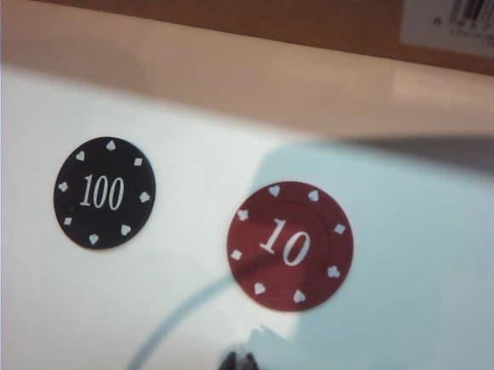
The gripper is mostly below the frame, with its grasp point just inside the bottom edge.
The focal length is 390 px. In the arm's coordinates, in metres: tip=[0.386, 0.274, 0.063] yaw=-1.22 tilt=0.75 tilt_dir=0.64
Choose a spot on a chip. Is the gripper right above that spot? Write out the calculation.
Chip: at (290, 245)
Spot straight below the gripper: (264, 339)
Offset right in the image: about 0.008 m
Offset up in the image: about 0.028 m
Image right, in the arm's axes = (cos(yaw), sin(yaw)) = (cos(-1.22), sin(-1.22)) = (0.344, -0.939)
Image up, in the arm's axes = (-sin(yaw), cos(yaw)) = (0.939, 0.344)
Move = offset right * image right + offset up * image up = 0.008 * (0.344, -0.939) + 0.028 * (0.939, 0.344) = (0.029, 0.002) m
New position = tip + move = (0.386, 0.274) + (0.029, 0.002) = (0.415, 0.276) m
Length of the move = sqrt(0.029^2 + 0.002^2) = 0.029 m
Lined up (within 0.02 m)? 0.029 >= 0.02, so no
